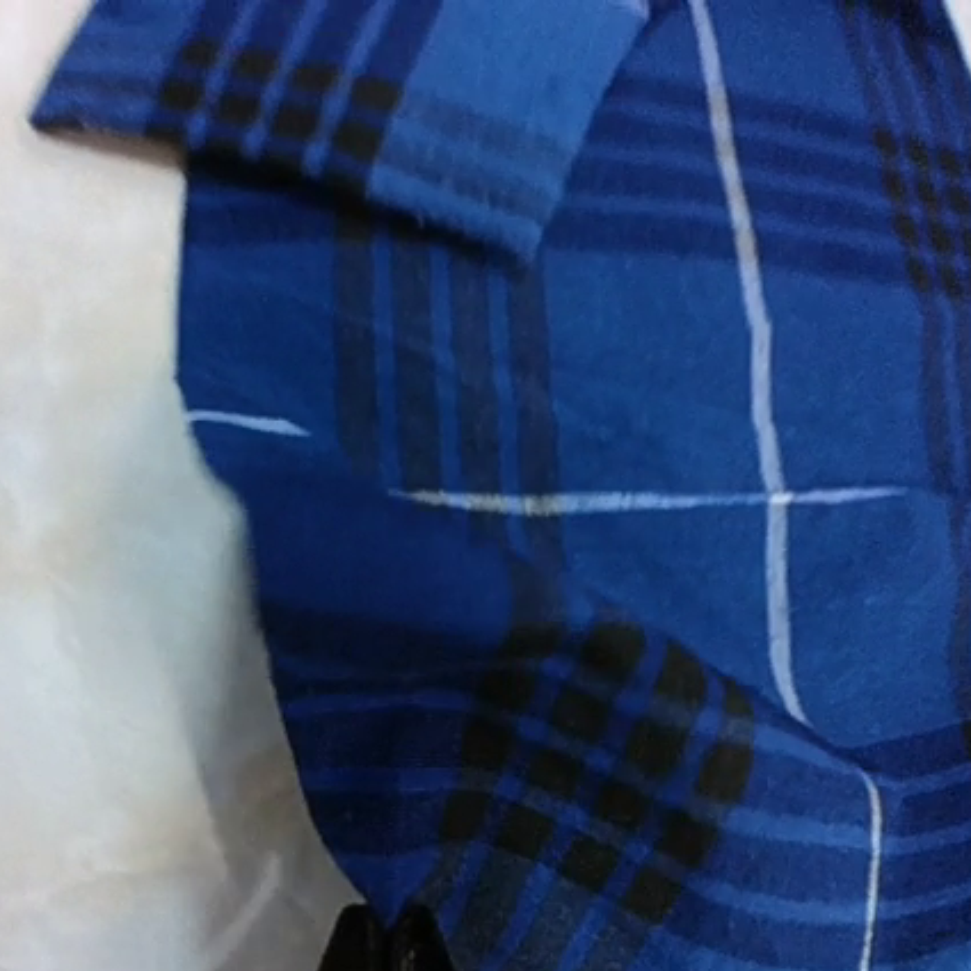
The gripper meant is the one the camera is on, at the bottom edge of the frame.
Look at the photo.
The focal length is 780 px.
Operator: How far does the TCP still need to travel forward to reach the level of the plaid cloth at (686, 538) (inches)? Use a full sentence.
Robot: The axial distance from the jaws to the plaid cloth at (686, 538) is 1.6 in.
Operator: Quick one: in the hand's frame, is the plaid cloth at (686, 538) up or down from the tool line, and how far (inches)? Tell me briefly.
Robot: Move the gripper 1.5 in up.
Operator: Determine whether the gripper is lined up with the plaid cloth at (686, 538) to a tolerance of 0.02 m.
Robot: No.
